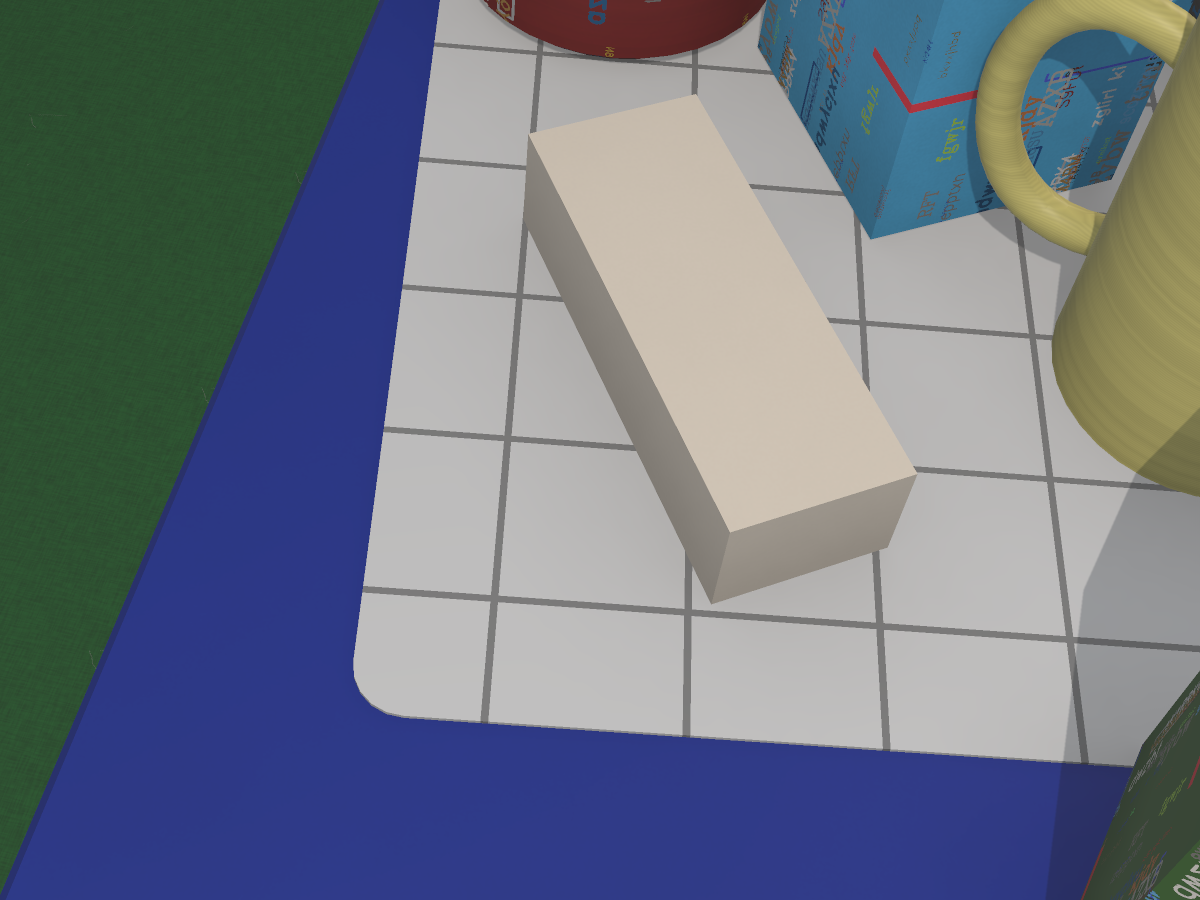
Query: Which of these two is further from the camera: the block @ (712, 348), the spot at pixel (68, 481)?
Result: spot at pixel (68, 481)
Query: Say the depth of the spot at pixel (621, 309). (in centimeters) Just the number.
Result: 37.2
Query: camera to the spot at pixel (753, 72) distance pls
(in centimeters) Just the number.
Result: 45.6
